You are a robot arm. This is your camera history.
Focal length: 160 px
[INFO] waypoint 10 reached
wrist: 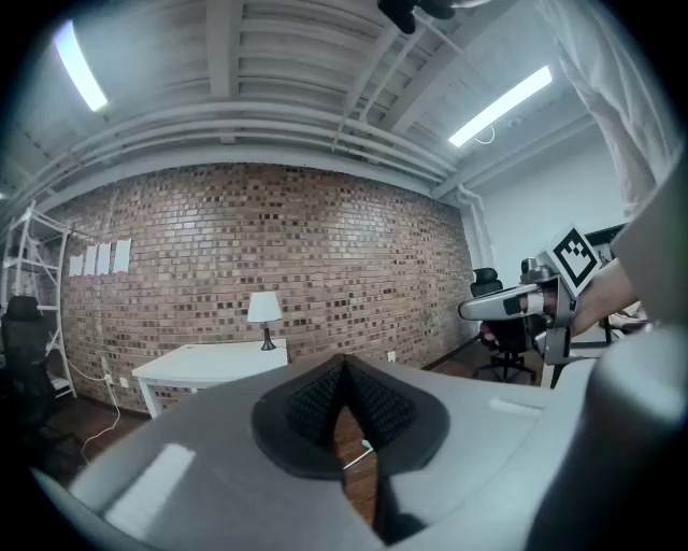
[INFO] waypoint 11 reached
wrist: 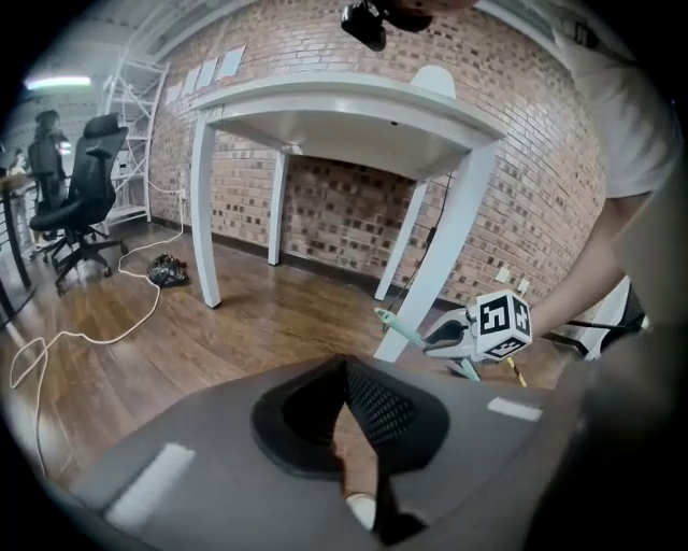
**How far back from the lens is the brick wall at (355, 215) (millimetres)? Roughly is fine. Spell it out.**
eight hundred seventy-nine millimetres

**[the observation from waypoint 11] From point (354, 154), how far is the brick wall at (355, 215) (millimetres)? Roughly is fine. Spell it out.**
three hundred forty-two millimetres

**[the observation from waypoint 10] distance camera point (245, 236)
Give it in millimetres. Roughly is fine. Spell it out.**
one thousand one hundred ninety-seven millimetres

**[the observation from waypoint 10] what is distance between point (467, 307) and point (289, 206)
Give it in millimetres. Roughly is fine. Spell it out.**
one thousand five hundred eighteen millimetres

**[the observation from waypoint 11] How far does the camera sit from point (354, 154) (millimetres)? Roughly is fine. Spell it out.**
five hundred eighty-one millimetres

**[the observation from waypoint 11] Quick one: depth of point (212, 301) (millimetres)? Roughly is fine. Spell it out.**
five hundred seventy-six millimetres

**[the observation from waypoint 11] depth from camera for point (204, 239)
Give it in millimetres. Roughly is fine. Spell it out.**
four hundred sixty-six millimetres

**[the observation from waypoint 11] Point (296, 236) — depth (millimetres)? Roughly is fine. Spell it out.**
nine hundred ninety-seven millimetres

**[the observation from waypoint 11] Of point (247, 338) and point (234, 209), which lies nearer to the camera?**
point (247, 338)

